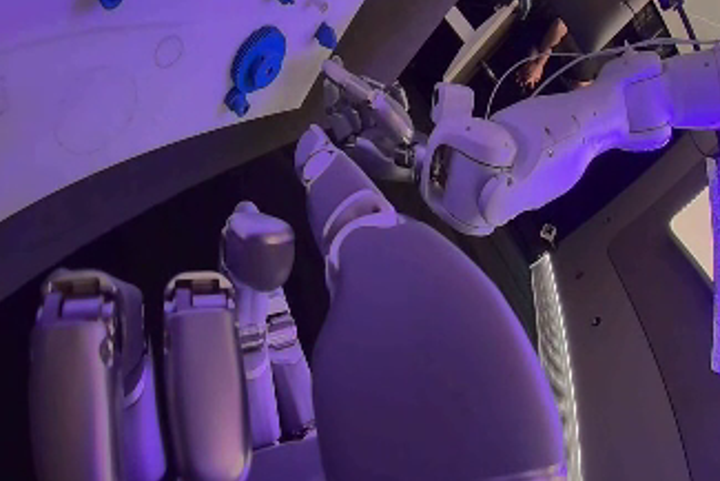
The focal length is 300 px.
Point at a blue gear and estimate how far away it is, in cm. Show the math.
Position in the image: (258, 63)
Endpoints: (228, 106), (277, 32)
Span in the image = √((277 − 228)² + (106 − 32)²) = 89 px
Physical span ≈ 7.4 cm
Depth = focal length × physical span / span in the image = 300 × 7.4 / 89 = 24.9 cm
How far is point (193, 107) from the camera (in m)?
0.241
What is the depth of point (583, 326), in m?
1.327
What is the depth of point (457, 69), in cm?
138.0
